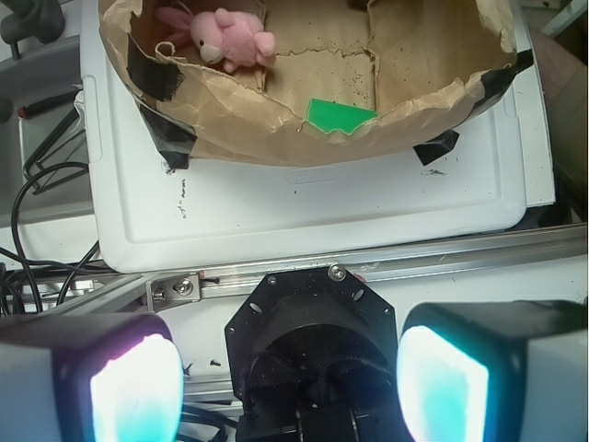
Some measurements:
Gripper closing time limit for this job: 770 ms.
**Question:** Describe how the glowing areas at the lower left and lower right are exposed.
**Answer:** They are overexposed, with bright white centres and coloured cyan glows.

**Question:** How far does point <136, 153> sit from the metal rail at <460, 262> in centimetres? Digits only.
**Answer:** 31.9

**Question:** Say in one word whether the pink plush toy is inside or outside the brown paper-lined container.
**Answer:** Inside

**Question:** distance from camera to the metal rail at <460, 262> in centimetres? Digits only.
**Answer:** 27.8

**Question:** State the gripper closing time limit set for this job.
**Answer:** The gripper closing time limit is 770 ms.

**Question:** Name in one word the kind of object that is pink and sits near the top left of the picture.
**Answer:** Toy

